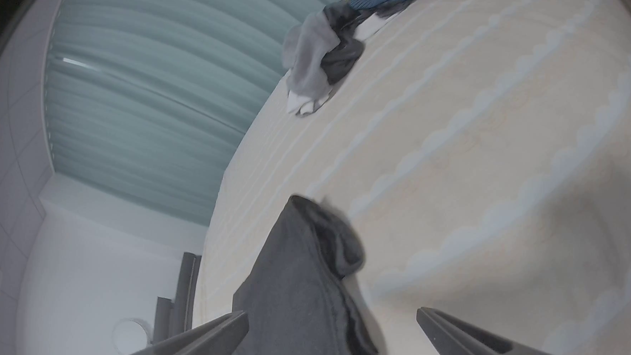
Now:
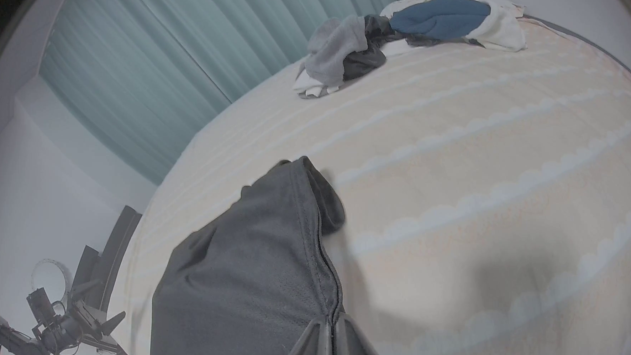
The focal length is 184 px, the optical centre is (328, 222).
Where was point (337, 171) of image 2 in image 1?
[348, 200]
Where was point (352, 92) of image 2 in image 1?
[342, 97]
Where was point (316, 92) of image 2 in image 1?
[310, 108]
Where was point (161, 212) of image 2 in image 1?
[214, 257]
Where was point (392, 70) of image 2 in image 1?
[374, 55]
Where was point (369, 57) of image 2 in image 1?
[346, 50]
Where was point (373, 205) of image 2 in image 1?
[391, 238]
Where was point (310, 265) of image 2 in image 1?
[341, 313]
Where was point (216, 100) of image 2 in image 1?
[229, 135]
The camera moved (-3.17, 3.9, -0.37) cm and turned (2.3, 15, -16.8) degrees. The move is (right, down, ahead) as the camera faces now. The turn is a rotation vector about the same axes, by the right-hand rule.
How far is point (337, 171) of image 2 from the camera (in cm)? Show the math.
Same point in image 1: (348, 200)
Lens distortion: small
Without the rotation = (348, 200) rotated by (-2.3, -15, 16.8) degrees = (305, 207)
Parallax in y = 207 - 171 = 36 px
Pixels from centre = 207 - 222 = -15 px
Depth = (focal length · move down - pixels from centre · move ahead) / parallax = (184 · 3.9 - (-15) · (-0.37)) / 36 = (717.6 - 5.55) / 36 = 712.05 / 36 = 19.8 cm
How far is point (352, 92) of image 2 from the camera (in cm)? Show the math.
Same point in image 1: (342, 97)
Lens distortion: too large to triangulate
Estimated depth ≈ 27.6 cm
